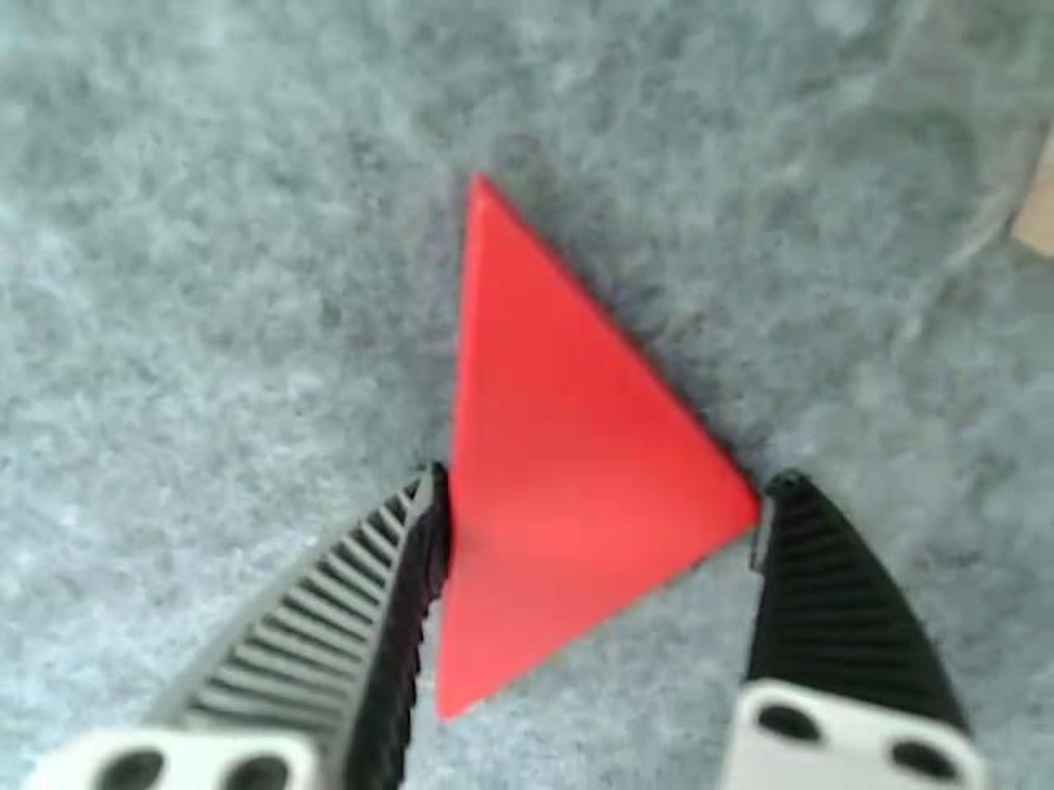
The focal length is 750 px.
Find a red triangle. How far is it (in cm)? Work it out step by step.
Location: (590, 489)
Opposite edges: (454, 445), (730, 462)
Size in pixels = sqrt((730 - 454)^2 + (462 - 445)^2) = 277 px
Physical size ≈ 4.1 cm
Depth = focal length * physical size / size in pixels = 750 * 4.1 / 277 = 11.1 cm
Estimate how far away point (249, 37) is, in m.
0.083
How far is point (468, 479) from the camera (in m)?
0.113
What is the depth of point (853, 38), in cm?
8.5
